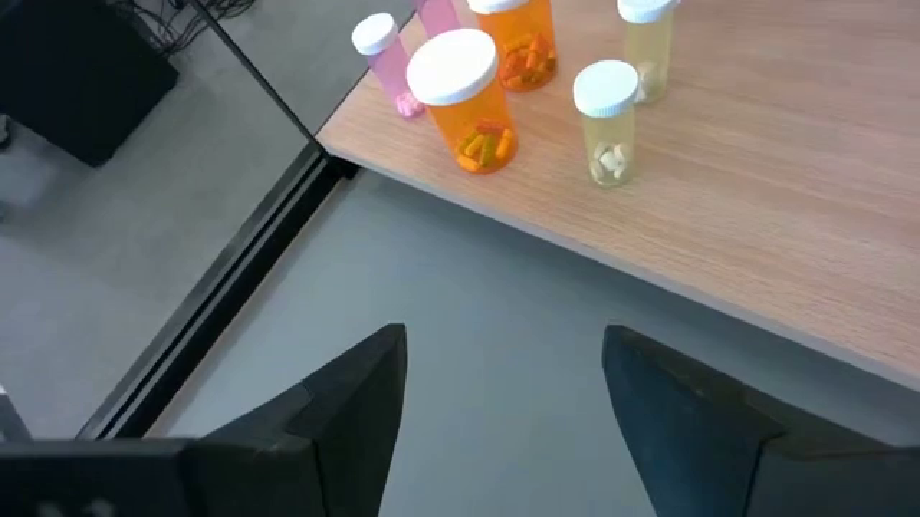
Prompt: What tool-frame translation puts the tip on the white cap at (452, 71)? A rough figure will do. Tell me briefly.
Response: 1 in left, 3 in up and 5 in forward.

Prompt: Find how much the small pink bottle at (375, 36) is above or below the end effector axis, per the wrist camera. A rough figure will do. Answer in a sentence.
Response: Moving 3 in up aligns it.

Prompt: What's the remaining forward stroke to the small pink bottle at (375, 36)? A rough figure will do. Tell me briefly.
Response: Approximately 7 in.

